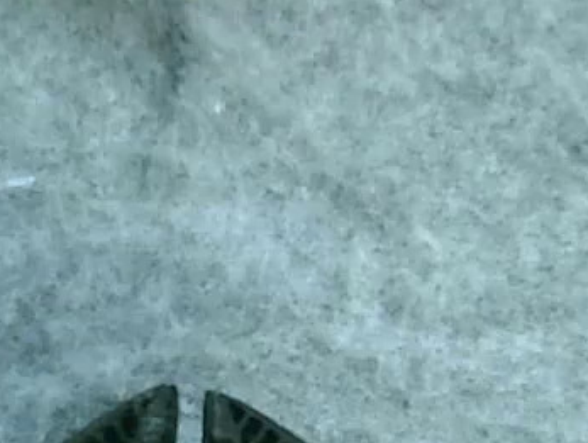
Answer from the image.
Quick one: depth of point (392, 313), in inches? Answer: roughly 5.5 inches
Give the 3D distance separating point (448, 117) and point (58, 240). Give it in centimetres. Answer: roughly 7.5 centimetres
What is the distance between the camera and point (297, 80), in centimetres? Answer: roughly 14.4 centimetres
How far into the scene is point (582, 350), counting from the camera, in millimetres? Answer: roughly 144 millimetres
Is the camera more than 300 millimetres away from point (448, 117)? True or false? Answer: false
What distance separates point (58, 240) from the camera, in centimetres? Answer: roughly 13.1 centimetres
